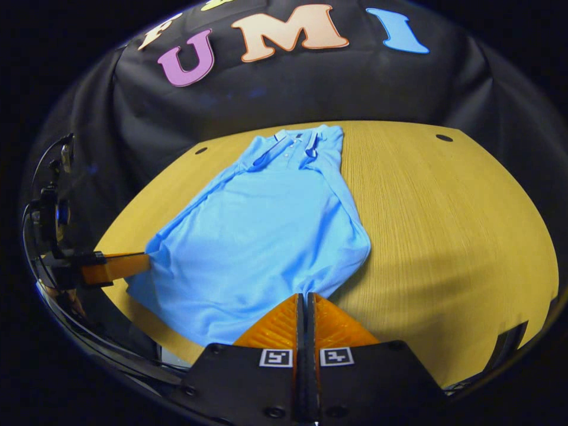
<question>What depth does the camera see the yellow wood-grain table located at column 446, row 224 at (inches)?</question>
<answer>Roughly 7.6 in.</answer>
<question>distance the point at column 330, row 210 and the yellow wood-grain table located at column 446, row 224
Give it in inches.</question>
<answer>Roughly 7.0 in.</answer>
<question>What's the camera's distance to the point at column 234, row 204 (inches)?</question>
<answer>Roughly 12.9 in.</answer>
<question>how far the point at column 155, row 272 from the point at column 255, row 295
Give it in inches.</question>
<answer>Roughly 6.9 in.</answer>
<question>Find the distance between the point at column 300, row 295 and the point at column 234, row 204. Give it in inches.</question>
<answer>Roughly 9.3 in.</answer>
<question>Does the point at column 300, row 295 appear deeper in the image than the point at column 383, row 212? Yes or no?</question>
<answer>No.</answer>
